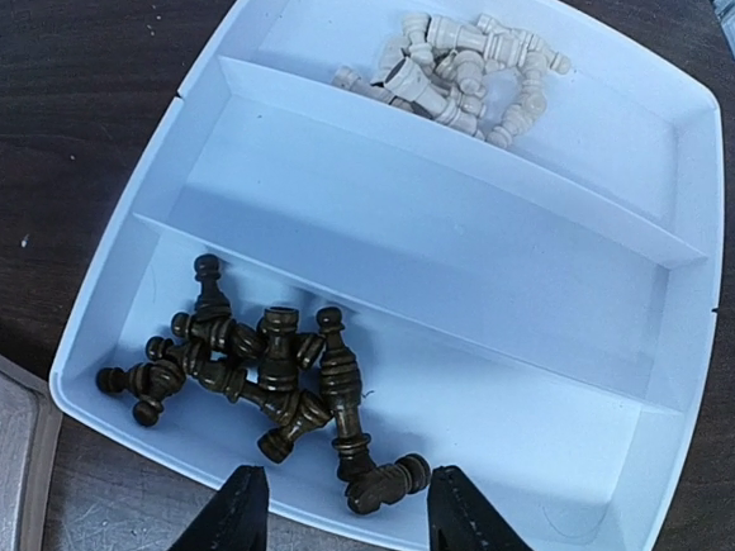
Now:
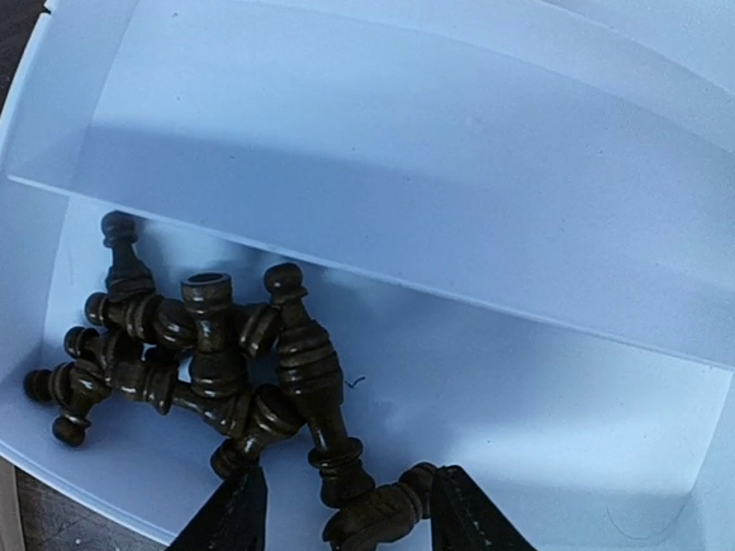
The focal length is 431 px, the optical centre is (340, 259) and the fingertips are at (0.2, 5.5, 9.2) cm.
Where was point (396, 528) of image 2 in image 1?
[394, 492]
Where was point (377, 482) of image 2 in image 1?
[378, 464]
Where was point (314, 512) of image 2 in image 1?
[331, 486]
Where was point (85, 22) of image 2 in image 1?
[199, 108]
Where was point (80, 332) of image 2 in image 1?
[162, 340]
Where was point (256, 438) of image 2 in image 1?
[299, 426]
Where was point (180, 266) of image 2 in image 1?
[250, 302]
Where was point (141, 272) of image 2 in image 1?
[223, 301]
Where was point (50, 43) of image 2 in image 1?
[178, 121]
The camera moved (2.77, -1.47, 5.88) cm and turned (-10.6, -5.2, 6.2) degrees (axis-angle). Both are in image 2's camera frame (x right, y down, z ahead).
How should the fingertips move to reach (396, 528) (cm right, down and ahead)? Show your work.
Same point in image 1: (394, 492)
Lens distortion: large, but it has little effect on this depth
Corrected for the turn = (394, 492) rotated by (10.6, 5.2, -6.2) degrees = (448, 392)
Disparity in y = 392 - 528 = -136 px
Pixels from centre = 392 - 259 = 133 px
Depth = (focal length * move down - pixels from centre * move ahead) / disparity = (431 * (-1.47) - 133 * 5.88) / (-136) = (-633.57 - 782.04) / (-136) = -1415.61 / (-136) = 10.4 cm
Right of the camera: about 1.5 cm
Down from the camera: about 7.5 cm
Offset = (right, down, depth) - fingertips = (1.5, 7.5, 10.4) - (0.2, 5.5, 9.2) = (1.3, 2.0, 1.2) cm
Is that point where the fingertips would close? no
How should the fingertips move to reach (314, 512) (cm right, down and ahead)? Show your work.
Same point in image 1: (331, 486)
Lens distortion: large, but it has little effect on this depth
Corrected for the turn = (331, 486) rotated by (10.6, 5.2, -6.2) degrees = (388, 391)
Disparity in y = 391 - 512 = -121 px
Pixels from centre = 391 - 259 = 132 px
Depth = (focal length * move down - pixels from centre * move ahead) / disparity = (431 * (-1.47) - 132 * 5.88) / (-121) = (-633.57 - 776.16) / (-121) = -1409.73 / (-121) = 11.7 cm
Right of the camera: about -0.8 cm
Down from the camera: about 7.8 cm
Offset = (right, down, depth) - fingertips = (-0.8, 7.8, 11.7) - (0.2, 5.5, 9.2) = (-1.0, 2.3, 2.5) cm
Is that point where the fingertips would close? no
